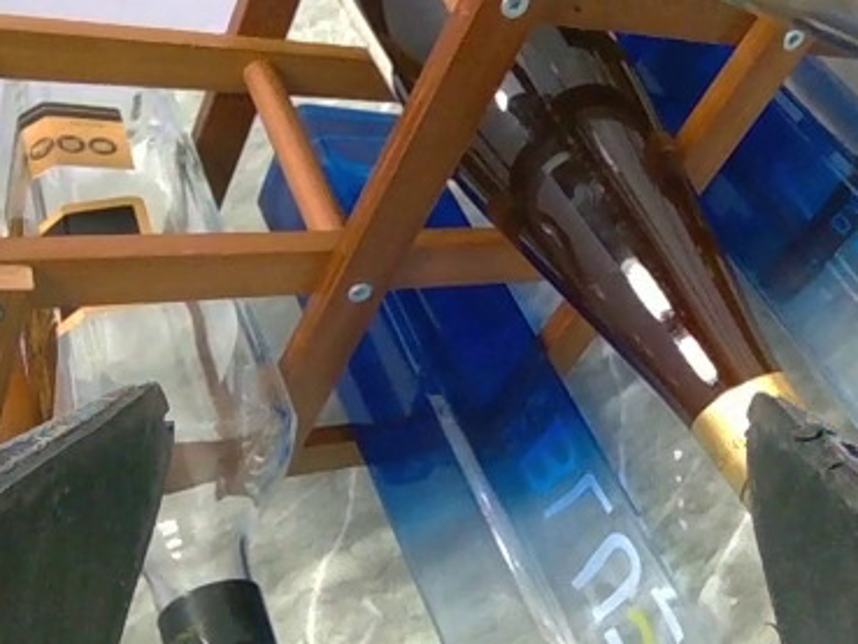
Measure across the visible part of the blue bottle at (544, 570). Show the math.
True size ~ 7.6 cm
Endpoints: (440, 632), (636, 516)
Size in pixels = sqrt((636 - 440)**2 + (632 - 516)**2) = 228 px
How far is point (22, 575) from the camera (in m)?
0.104
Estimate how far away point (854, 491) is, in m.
0.106
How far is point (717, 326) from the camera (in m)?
0.276
